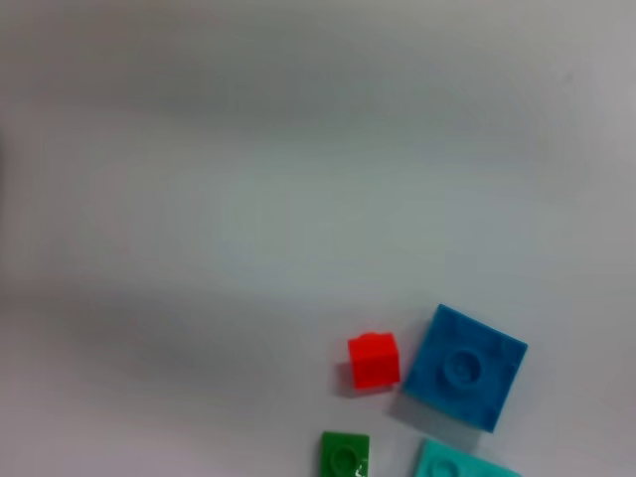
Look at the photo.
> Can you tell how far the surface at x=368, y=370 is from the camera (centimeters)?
19.9 cm
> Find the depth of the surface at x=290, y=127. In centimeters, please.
23.6 cm
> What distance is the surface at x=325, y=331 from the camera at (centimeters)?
21.4 cm
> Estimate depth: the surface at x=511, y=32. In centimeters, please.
24.5 cm
